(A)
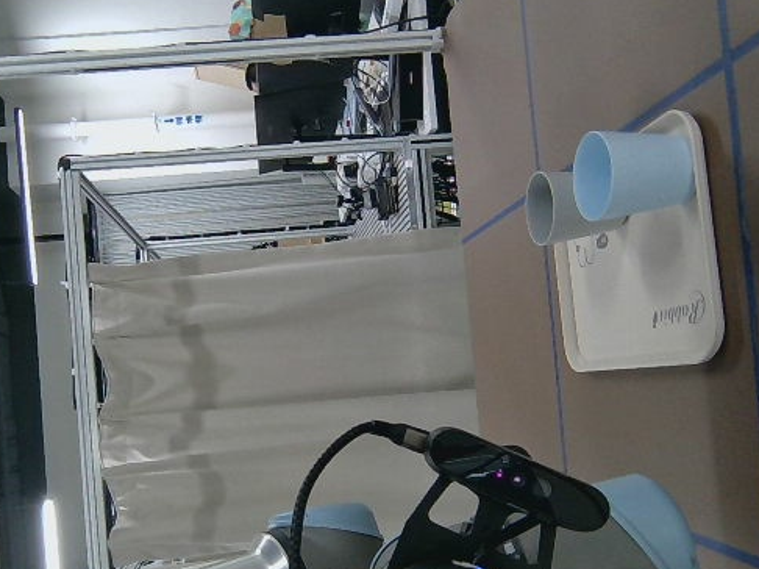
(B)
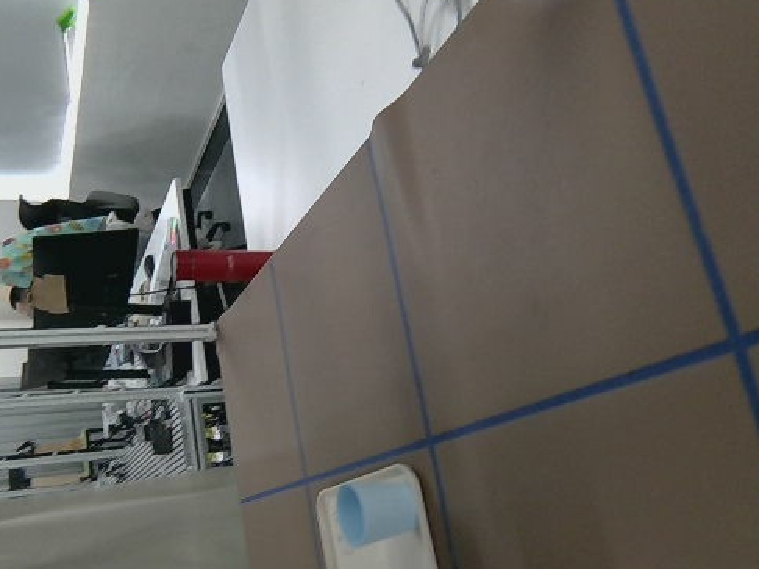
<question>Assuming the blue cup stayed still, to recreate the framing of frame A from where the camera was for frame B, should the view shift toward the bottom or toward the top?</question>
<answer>toward the bottom</answer>
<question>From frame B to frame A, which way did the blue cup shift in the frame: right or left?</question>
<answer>right</answer>
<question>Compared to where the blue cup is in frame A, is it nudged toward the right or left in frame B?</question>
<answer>left</answer>
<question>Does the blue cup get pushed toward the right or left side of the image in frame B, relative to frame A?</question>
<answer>left</answer>
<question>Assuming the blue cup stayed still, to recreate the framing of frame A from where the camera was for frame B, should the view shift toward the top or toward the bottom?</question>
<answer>toward the bottom</answer>
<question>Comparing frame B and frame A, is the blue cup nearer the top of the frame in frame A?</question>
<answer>yes</answer>
